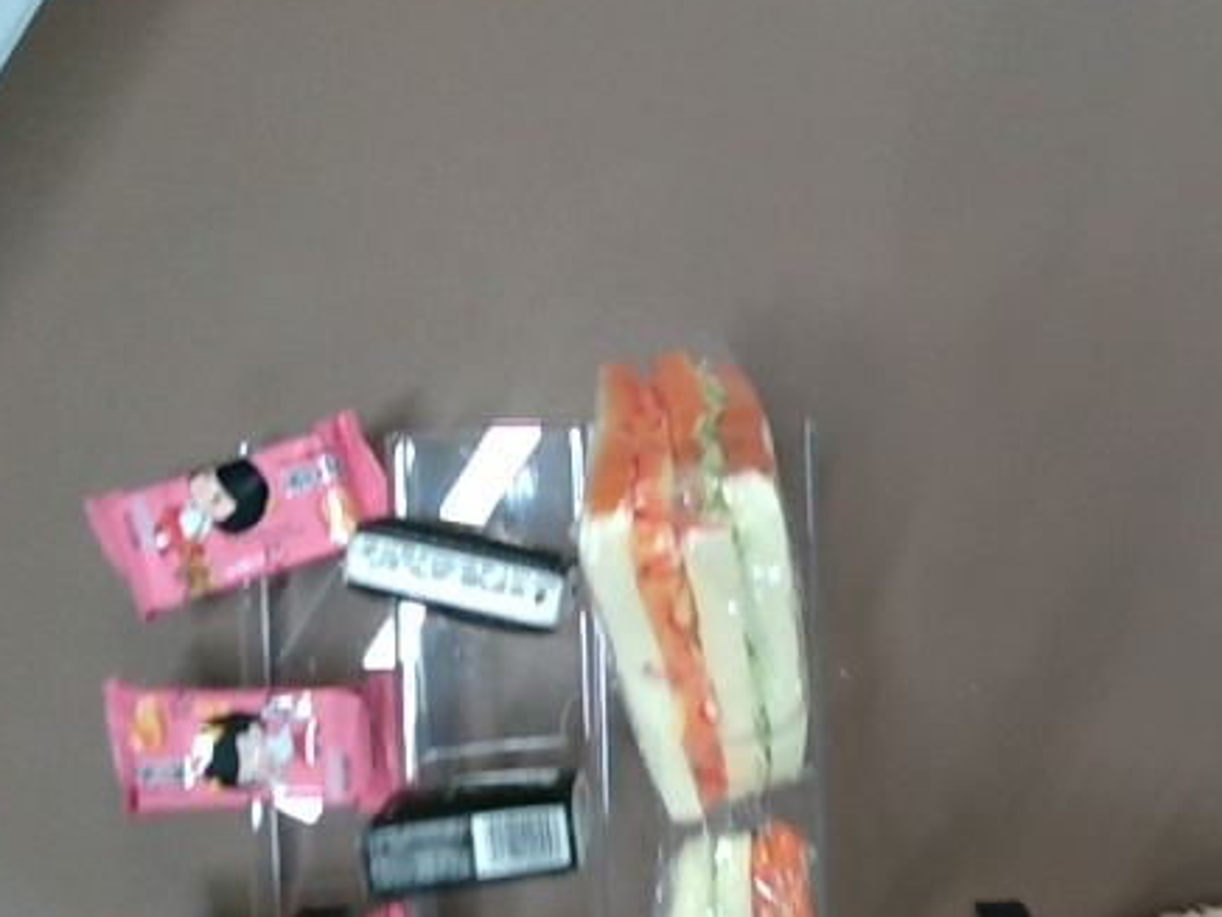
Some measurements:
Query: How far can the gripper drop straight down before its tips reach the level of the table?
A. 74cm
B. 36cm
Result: B
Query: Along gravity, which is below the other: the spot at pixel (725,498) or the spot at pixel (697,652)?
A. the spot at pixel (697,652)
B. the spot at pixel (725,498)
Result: A
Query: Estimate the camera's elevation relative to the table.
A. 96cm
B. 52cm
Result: B
